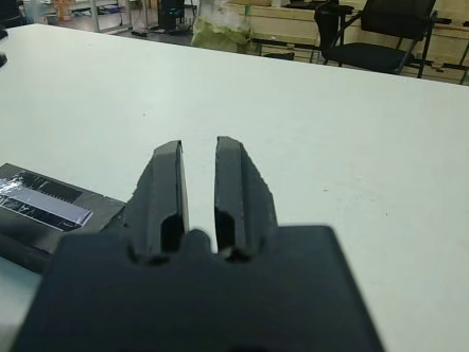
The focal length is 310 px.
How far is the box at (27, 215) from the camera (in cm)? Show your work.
Actual size ≈ 6.4 cm
Edge pixels: (12, 261), (41, 175)
Size in pixels = sqrt((41 - 12)^2 + (261 - 175)^2) = 91 px
Depth = focal length * actual size / size in pixels = 310 * 6.4 / 91 = 21.8 cm
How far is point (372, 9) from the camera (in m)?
2.110
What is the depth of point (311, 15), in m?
2.484
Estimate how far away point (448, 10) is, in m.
2.155
